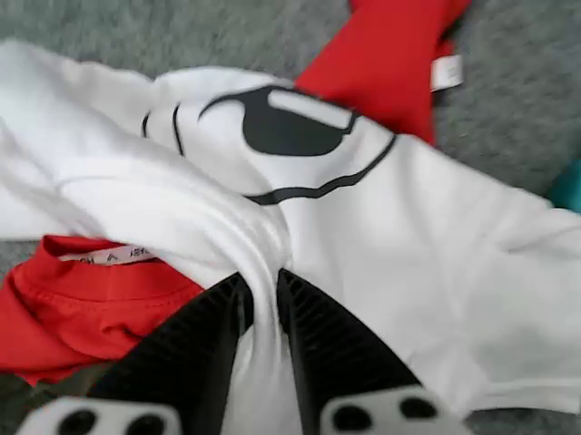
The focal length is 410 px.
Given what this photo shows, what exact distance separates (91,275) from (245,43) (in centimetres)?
13.5

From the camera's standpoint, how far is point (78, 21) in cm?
21.3

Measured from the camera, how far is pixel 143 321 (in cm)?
17.4

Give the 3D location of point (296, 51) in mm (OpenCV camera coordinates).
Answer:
(8, -83, 212)

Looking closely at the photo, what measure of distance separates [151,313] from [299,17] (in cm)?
15.9

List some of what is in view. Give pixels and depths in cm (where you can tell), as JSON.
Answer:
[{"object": "white shirt", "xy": [435, 236]}, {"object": "black graphic", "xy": [290, 128]}, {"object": "red shirt", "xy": [391, 53], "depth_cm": 20.1}]

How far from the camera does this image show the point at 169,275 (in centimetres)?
17.7

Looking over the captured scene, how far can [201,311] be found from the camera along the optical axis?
109 mm

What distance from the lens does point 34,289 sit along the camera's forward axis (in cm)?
18.1

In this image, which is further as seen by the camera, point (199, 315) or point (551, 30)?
point (551, 30)

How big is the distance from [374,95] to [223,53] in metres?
0.080

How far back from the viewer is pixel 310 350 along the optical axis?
0.304 ft

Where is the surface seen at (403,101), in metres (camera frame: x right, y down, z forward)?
(0.062, -0.056, 0.208)

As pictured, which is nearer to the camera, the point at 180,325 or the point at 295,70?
the point at 180,325

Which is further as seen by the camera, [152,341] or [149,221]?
[149,221]

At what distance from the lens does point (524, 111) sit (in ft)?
0.696

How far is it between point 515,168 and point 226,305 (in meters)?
0.174

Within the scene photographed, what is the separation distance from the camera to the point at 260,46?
21.2 centimetres
